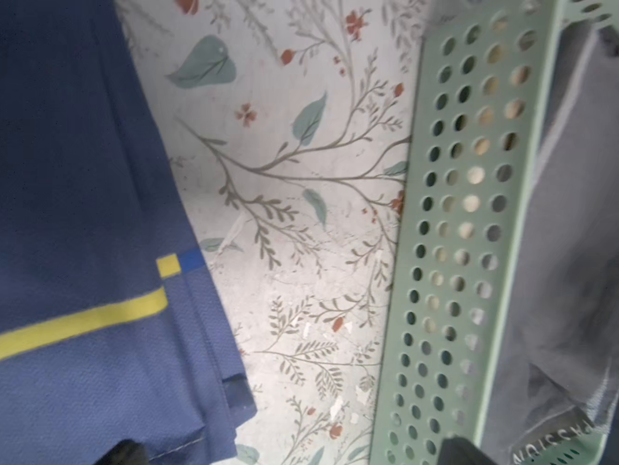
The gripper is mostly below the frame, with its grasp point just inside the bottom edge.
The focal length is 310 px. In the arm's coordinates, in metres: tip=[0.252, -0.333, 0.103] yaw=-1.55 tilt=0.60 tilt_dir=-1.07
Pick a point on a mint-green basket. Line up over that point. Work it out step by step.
Mint-green basket: at (488, 56)
Going straight down, the gripper lands at: (206, 350)
Offset right in the image: about 0.148 m
Offset up in the image: about 0.143 m
Image right, in the arm's axes = (cos(yaw), sin(yaw)) = (cos(-1.55), sin(-1.55)) = (0.021, -1.000)
Image up, in the arm's axes = (-sin(yaw), cos(yaw)) = (1.000, 0.021)
Move = offset right * image right + offset up * image up = 0.148 * (0.021, -1.000) + 0.143 * (1.000, 0.021) = (0.146, -0.145) m
New position = tip + move = (0.252, -0.333) + (0.146, -0.145) = (0.398, -0.478) m
Distance to move = sqrt(0.146^2 + (-0.145)^2) = 0.206 m
Lined up before moving (within 0.02 m)? 0.206 >= 0.02, so no
